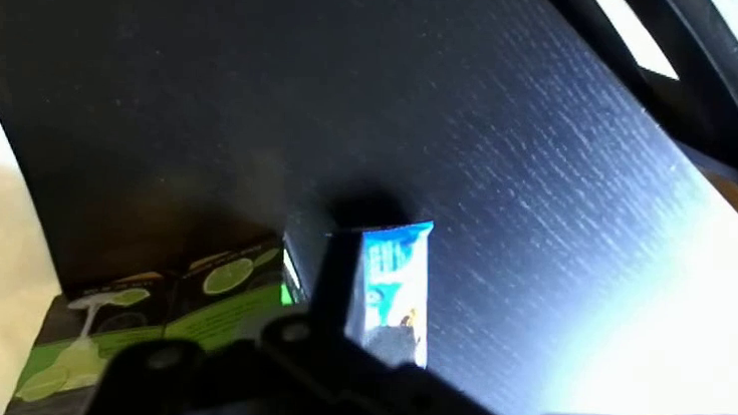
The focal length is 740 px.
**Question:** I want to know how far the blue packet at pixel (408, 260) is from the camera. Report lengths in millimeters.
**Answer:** Approximately 354 millimeters

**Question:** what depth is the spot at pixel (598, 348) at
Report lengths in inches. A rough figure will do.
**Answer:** Approximately 16 inches

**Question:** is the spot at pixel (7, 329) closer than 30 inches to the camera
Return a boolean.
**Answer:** True

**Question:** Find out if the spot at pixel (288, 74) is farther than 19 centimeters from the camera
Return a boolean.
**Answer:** True

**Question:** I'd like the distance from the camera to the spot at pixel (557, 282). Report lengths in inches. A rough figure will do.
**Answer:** Approximately 15 inches

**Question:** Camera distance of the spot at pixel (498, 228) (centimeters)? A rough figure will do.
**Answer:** Approximately 37 centimeters

